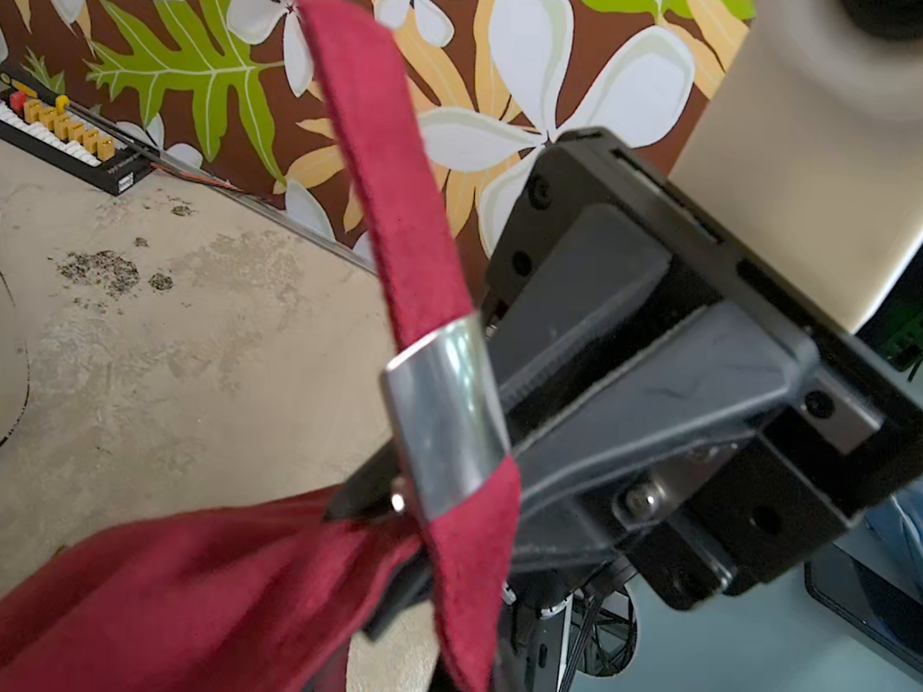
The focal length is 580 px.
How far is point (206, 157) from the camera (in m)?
0.678
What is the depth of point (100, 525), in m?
0.369
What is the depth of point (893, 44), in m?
0.076
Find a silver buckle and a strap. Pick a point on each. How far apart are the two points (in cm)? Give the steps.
Silver buckle: at (436, 378), depth ≈ 6.9 cm
Strap: at (355, 54), depth ≈ 6.8 cm
Gap in the image plane ≈ 3.7 cm
Depth gap = 6.9 − 6.8 = 0.1 cm
Total distance = √(gap in the image plane² + depth gap²) = √(3.7² + 0.1²) = 3.7 cm
